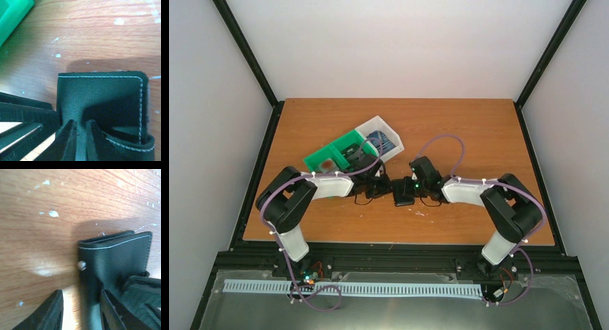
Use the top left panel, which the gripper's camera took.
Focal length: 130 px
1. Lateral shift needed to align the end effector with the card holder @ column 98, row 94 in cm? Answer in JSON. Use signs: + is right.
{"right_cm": 1.0}
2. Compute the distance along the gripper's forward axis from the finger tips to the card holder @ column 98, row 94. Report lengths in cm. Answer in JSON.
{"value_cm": 0.8}
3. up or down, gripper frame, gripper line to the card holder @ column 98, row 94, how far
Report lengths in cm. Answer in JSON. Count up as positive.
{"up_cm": 2.2}
